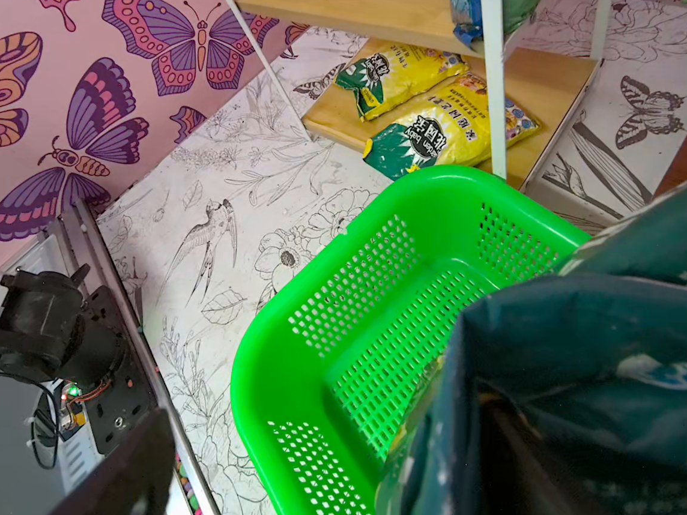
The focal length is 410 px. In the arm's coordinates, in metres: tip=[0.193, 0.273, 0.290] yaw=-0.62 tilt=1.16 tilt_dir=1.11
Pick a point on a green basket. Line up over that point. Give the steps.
Green basket: at (453, 237)
Going straight down, the gripper lands at: (456, 511)
Error right in the picture: about 0.036 m
Error up in the picture: about 0.195 m
Picture right, in the arm's axes = (cos(yaw), sin(yaw)) = (cos(-0.62), sin(-0.62)) = (0.814, -0.581)
Picture up, in the arm's axes = (-sin(yaw), cos(yaw)) = (0.581, 0.814)
Move = error right * picture right + error up * picture up = 0.036 * (0.814, -0.581) + 0.195 * (0.581, 0.814) = (0.143, 0.138) m
Target = tip + move = (0.193, 0.273) + (0.143, 0.138) = (0.336, 0.411) m
Length of the move = sqrt(0.143^2 + 0.138^2) = 0.199 m
Lined up before moving (within 0.02 m)? 0.199 >= 0.02, so no
